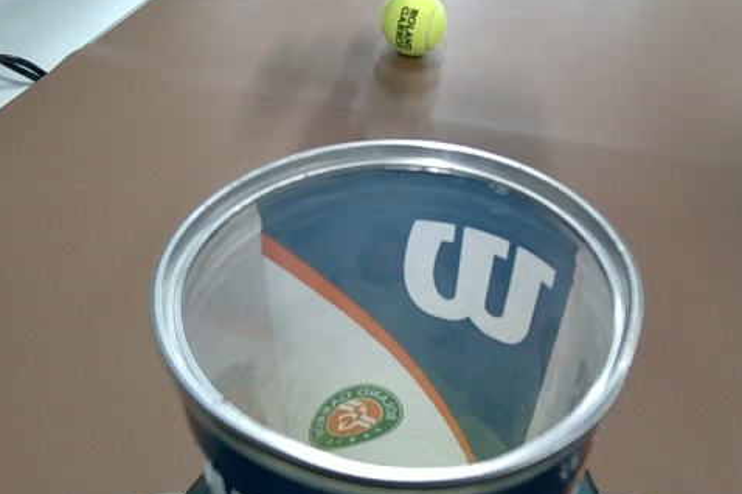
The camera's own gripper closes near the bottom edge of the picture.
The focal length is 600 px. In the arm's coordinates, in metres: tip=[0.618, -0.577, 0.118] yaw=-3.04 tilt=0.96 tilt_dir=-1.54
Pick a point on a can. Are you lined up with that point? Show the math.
Can: at (398, 323)
Spot straight below the gripper: (401, 476)
Offset right in the picture ≈ -0.004 m
Offset up in the picture ≈ 0.022 m
Picture right, in the arm's axes = (cos(yaw), sin(yaw)) = (cos(-3.04), sin(-3.04)) = (-0.995, -0.101)
Picture up, in the arm's axes = (-sin(yaw), cos(yaw)) = (0.101, -0.995)
Move = offset right * picture right + offset up * picture up = -0.004 * (-0.995, -0.101) + 0.022 * (0.101, -0.995) = (0.006, -0.021) m
Goal = tip + move = (0.618, -0.577) + (0.006, -0.021) = (0.624, -0.598) m
Length of the move = sqrt(0.006^2 + (-0.021)^2) = 0.022 m
Lined up (within 0.02 m)? 0.022 >= 0.02, so no
